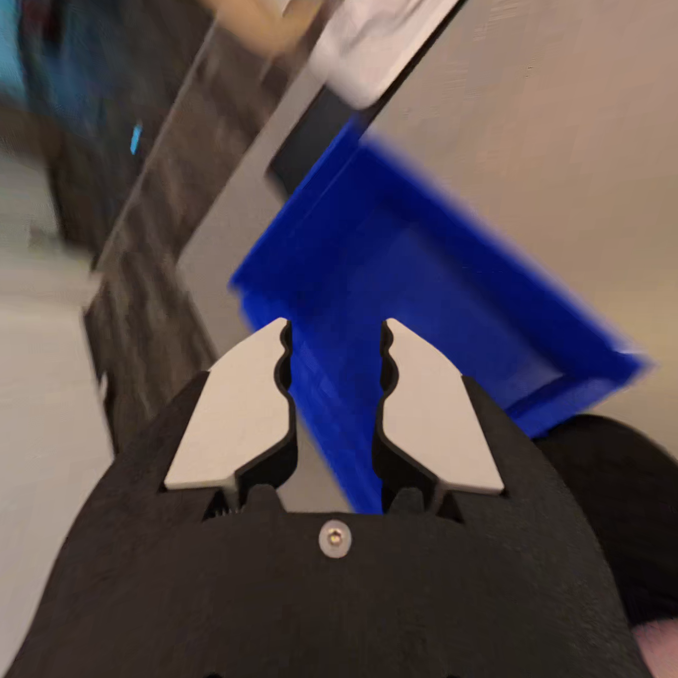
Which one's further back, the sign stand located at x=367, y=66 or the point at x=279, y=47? sign stand located at x=367, y=66
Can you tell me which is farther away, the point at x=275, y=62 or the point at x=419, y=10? point at x=275, y=62
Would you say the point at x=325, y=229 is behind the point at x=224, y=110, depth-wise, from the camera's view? No
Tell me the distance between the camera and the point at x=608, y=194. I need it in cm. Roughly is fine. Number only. 24
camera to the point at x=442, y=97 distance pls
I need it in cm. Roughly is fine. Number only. 32
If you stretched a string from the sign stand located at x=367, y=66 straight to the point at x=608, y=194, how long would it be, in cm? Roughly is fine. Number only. 32
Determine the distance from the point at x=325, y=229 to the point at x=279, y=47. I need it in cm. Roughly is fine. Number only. 17
